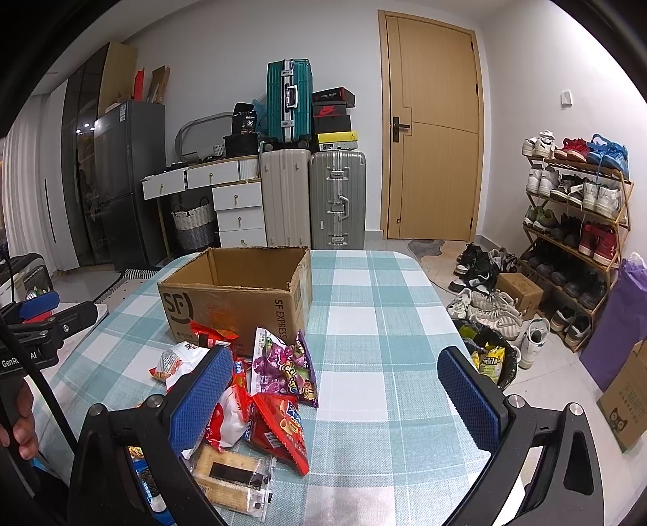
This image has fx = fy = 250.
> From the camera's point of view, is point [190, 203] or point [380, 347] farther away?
Point [190, 203].
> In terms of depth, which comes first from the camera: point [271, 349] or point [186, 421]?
Point [186, 421].
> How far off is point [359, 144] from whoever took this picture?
1.80 m.
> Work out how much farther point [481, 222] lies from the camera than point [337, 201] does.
0.58 m.
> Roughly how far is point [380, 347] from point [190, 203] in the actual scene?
1.85 m.
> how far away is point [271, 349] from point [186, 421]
0.21 m.
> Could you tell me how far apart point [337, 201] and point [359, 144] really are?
0.70 m.
